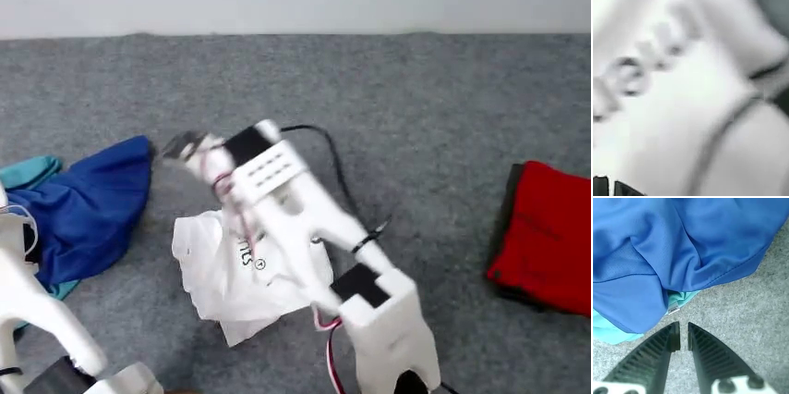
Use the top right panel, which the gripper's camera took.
From where this photo was taken, how far away is the surface at x=616, y=119 in centimeters?
16.5cm
From where this photo was taken, how far away is the surface at x=727, y=156 in centimeters?
17.0cm
From where this photo was taken, how far away is the surface at x=709, y=55 in centimeters?
15.6cm
From where this photo was taken, how far away is the surface at x=673, y=49 in centimeters?
15.4cm
From where this photo was taken, how far away is the surface at x=753, y=188 in centimeters?
17.4cm
From where this photo was taken, how far away is the surface at x=677, y=186 in centimeters?
17.5cm
